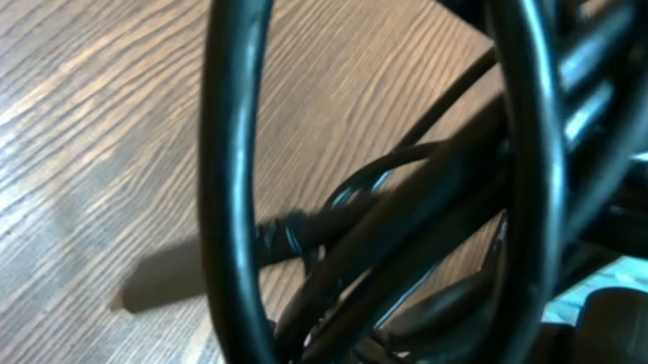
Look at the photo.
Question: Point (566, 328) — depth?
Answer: 35.3 cm.

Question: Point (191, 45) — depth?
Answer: 32.8 cm.

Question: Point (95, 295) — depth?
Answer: 26.5 cm.

